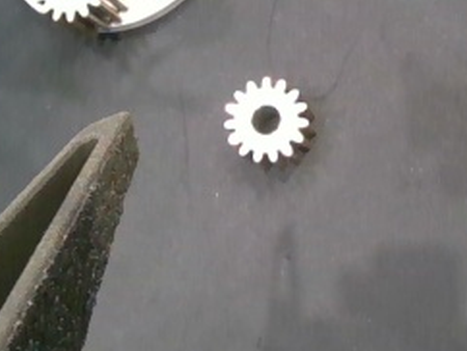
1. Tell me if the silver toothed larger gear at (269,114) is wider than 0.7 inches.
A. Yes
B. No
A
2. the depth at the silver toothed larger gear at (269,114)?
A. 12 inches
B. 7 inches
A
